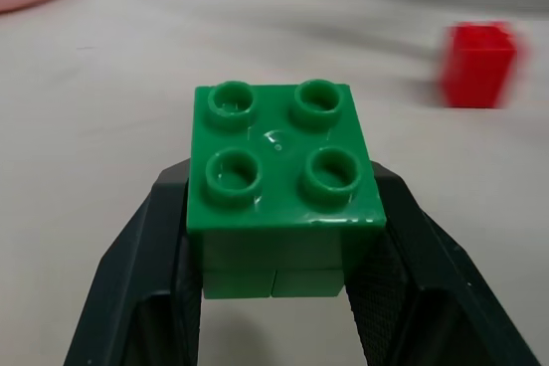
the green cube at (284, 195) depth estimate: 2.7 in.
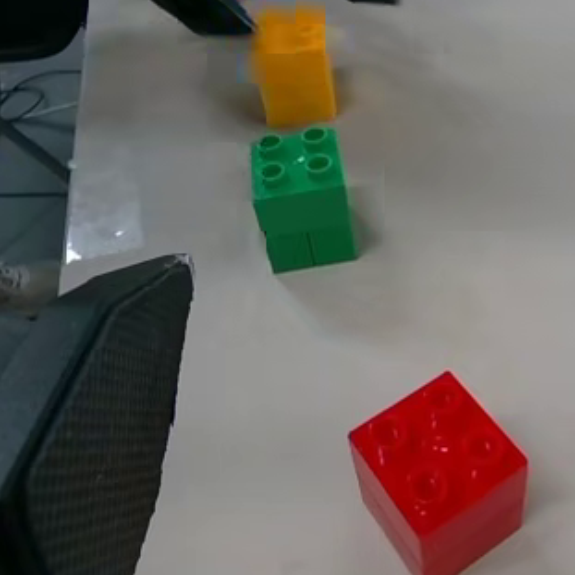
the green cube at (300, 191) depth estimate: 9.3 in.
